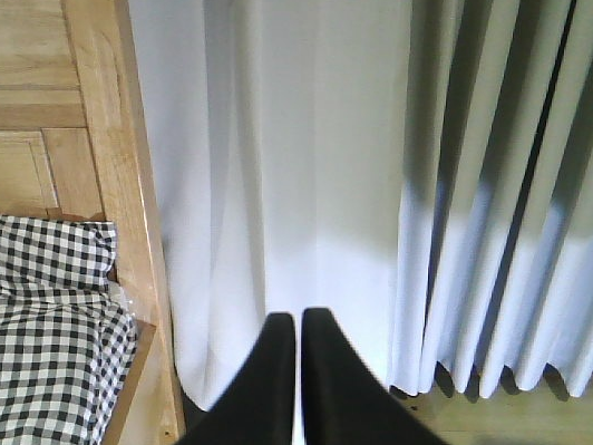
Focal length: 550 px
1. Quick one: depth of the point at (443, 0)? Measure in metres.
~0.839 metres.
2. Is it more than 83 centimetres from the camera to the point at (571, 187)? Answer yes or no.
Yes.
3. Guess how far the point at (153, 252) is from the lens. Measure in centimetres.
~80.2 centimetres.
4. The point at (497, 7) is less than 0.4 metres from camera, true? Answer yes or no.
No.
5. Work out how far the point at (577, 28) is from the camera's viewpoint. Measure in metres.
~0.854 metres.
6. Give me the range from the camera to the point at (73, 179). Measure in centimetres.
~74.9 centimetres.
